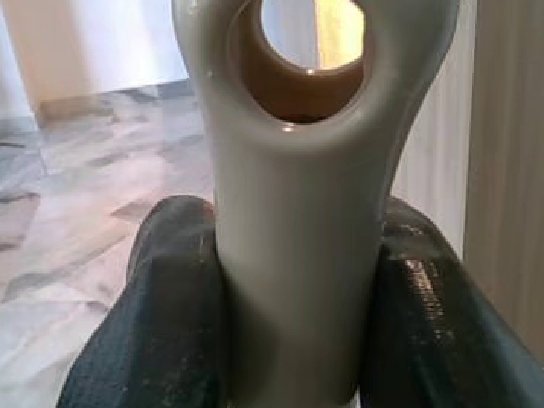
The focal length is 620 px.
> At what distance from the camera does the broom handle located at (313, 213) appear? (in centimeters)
About 6.7 centimeters
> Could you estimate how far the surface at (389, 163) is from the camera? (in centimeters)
About 6.8 centimeters
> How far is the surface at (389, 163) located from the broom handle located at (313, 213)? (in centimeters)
About 1.0 centimeters
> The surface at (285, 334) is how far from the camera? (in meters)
About 0.076 meters
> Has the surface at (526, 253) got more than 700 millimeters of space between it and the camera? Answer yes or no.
Yes
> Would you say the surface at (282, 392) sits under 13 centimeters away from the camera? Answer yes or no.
Yes
